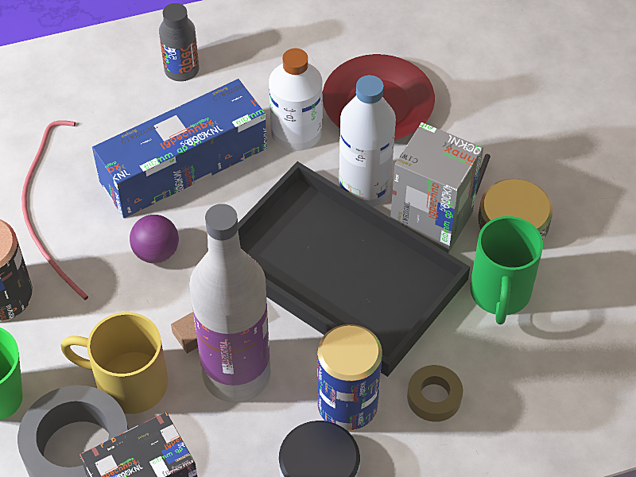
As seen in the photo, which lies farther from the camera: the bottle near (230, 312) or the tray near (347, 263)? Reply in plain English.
The tray is the farther one.
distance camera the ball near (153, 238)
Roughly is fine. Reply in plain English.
Somewhere near 158 centimeters.
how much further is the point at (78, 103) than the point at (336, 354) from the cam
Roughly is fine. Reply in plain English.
by 34 centimeters
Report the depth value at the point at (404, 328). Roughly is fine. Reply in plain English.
The camera is 157 centimeters from the point at (404, 328).
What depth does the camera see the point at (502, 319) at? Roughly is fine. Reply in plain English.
Its depth is about 152 centimeters.
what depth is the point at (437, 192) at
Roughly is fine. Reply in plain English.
Depth: 154 centimeters.
